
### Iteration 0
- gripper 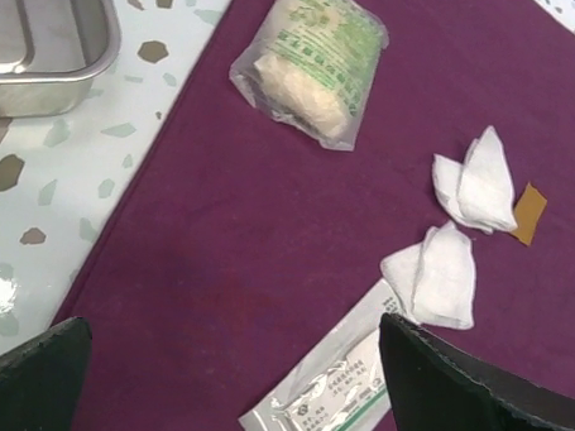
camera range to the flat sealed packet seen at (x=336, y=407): 27 centimetres
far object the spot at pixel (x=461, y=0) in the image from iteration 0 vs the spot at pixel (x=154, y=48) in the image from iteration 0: The spot at pixel (x=461, y=0) in the image from iteration 0

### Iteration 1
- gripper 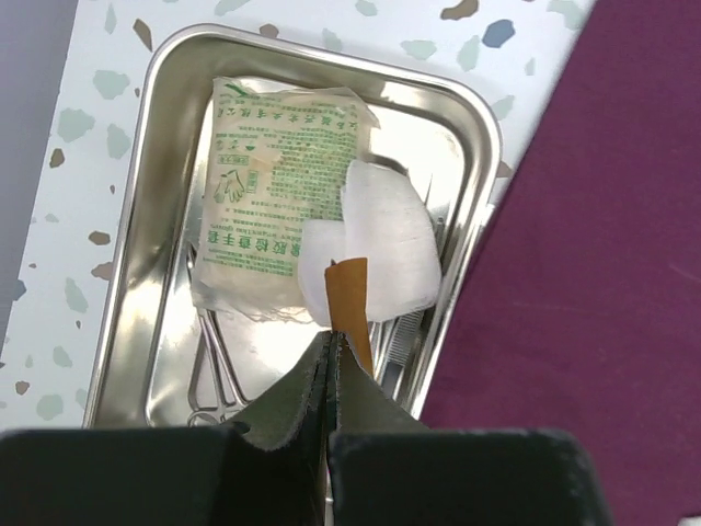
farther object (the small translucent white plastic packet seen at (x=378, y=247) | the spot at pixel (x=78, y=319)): The spot at pixel (x=78, y=319)
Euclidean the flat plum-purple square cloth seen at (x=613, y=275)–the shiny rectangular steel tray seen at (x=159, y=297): 24 centimetres
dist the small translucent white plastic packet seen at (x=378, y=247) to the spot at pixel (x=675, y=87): 16 centimetres
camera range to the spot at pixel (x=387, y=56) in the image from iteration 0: 39 centimetres

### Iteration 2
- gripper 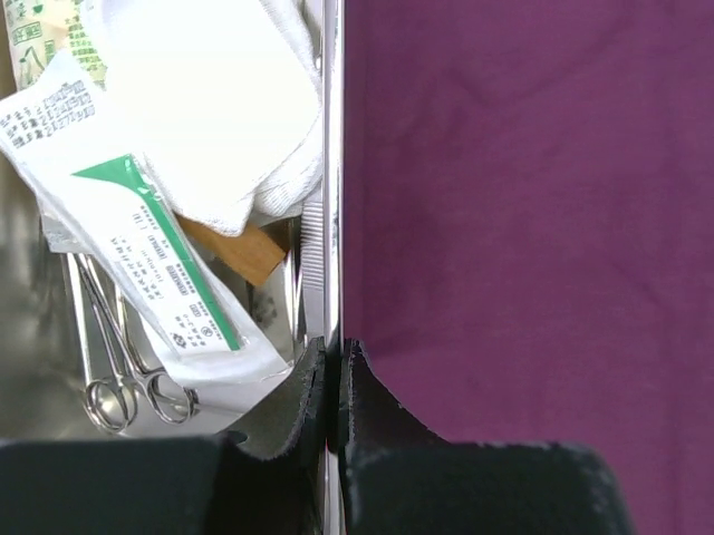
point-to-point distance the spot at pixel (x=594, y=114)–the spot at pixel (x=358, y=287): 16 centimetres
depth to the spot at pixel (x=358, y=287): 26 centimetres
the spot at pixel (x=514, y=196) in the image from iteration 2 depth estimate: 24 centimetres
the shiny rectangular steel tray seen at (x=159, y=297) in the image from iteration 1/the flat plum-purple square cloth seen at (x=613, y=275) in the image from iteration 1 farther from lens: The shiny rectangular steel tray
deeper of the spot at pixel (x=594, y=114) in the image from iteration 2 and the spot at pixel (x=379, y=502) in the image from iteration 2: The spot at pixel (x=594, y=114) in the image from iteration 2
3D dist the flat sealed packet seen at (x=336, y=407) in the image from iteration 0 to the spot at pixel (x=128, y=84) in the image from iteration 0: 21 centimetres
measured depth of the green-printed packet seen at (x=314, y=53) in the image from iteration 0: 31 centimetres
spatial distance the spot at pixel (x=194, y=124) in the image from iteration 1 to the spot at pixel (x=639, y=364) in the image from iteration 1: 26 centimetres
